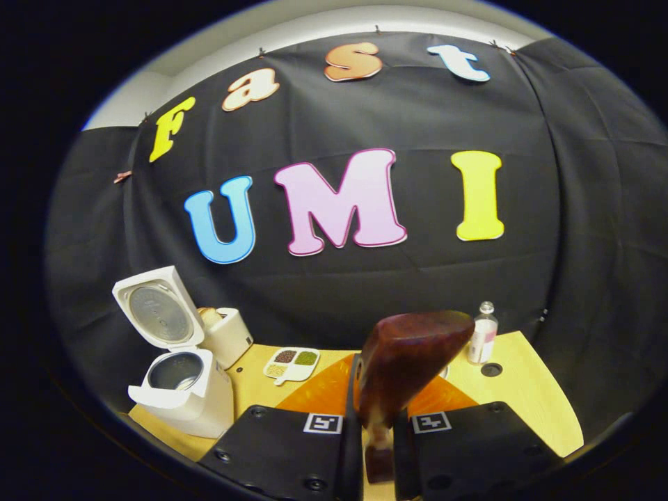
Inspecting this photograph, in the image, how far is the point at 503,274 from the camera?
0.565m

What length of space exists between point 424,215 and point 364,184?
198 mm

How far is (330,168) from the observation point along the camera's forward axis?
0.601 meters

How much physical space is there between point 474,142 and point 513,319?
721mm

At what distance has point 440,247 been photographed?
593 millimetres

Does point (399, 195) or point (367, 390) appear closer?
point (367, 390)

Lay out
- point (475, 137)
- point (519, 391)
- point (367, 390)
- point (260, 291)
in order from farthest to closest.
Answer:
point (260, 291) > point (475, 137) > point (519, 391) > point (367, 390)

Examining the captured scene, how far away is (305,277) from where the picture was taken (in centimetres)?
69.4

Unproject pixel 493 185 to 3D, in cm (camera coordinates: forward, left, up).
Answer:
(51.8, -46.8, 23.2)

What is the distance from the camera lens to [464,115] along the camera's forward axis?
490 millimetres

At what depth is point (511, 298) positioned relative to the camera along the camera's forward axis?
574 mm

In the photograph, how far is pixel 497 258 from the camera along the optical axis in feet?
1.838

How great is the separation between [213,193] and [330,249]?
48.1 cm

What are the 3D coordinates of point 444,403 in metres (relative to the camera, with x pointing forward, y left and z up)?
(0.064, -0.043, -0.074)

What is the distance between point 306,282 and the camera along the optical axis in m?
0.696

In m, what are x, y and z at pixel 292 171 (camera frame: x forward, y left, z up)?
(0.618, 0.130, 0.262)

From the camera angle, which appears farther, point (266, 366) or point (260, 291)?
point (260, 291)

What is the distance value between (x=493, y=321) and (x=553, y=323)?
0.509 m

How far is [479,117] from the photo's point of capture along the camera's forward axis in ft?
1.567

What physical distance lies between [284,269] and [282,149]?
16.65 inches

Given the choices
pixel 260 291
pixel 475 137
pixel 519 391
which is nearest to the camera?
pixel 519 391

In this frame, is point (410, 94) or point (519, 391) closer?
point (519, 391)

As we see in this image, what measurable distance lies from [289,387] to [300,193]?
2.013ft
